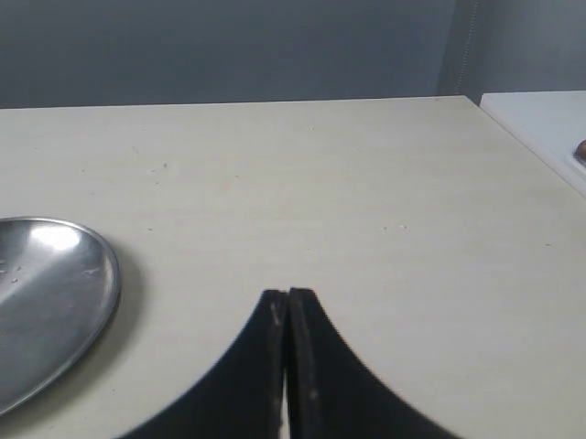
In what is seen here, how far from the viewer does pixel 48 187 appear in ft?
1.550

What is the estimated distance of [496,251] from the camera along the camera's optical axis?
0.406m

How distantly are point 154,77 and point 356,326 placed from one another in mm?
683

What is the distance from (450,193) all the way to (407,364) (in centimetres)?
22.8

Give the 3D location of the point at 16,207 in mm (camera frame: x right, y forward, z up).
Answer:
(-268, 443, -6)

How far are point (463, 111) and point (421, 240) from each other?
322mm

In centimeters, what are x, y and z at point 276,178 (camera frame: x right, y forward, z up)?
(-1.6, 49.6, 2.5)

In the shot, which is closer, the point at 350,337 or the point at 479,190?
the point at 350,337

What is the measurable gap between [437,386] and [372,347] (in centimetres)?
4.8

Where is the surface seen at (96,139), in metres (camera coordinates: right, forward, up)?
(-0.241, 0.560, 0.076)

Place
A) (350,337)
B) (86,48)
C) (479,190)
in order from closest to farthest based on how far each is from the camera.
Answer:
(350,337) → (479,190) → (86,48)

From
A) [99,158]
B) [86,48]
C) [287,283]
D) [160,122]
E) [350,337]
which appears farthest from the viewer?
[86,48]

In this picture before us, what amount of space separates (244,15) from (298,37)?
0.361 ft

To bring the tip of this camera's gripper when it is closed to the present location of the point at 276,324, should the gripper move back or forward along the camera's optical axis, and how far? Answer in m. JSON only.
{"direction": "back", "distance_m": 0.025}

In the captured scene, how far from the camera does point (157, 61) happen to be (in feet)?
2.742

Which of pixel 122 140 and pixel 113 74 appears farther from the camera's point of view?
pixel 113 74

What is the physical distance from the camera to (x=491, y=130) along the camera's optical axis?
60.5 centimetres

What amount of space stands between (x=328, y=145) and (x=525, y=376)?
1.108ft

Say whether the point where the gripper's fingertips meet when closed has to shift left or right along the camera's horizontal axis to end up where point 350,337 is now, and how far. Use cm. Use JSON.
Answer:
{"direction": "right", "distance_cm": 4.2}

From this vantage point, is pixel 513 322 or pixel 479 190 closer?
pixel 513 322

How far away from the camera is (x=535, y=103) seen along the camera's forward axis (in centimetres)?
65.5

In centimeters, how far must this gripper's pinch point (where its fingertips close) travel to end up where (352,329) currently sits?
22.3

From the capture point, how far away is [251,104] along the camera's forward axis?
0.661 meters

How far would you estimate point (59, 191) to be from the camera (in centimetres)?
46.7

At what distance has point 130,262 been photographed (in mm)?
382

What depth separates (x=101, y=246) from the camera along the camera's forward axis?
1.216 feet

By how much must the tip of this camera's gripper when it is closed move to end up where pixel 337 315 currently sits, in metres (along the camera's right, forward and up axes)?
(0.035, 0.220, -0.055)
